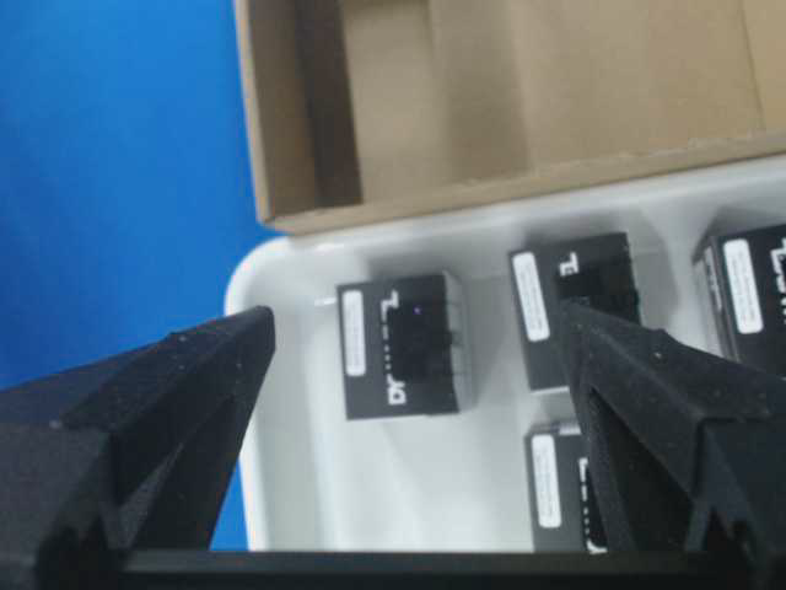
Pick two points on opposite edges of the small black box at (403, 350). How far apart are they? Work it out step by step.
Physical span ≈ 5.3 cm
Edges: (399, 280), (408, 415)
Span in the image = √((408 - 399)² + (415 - 280)²) = 135 px
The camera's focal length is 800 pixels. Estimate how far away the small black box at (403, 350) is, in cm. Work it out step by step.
Depth = focal length · physical span / span in the image = 800 · 5.3 / 135 = 31.4 cm
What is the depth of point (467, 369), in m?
0.347
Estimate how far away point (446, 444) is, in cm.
36.6
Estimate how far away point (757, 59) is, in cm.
34.6
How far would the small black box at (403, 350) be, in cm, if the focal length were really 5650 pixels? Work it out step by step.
Depth = focal length · physical span / span in the image = 5650 · 5.3 / 135 = 221.8 cm
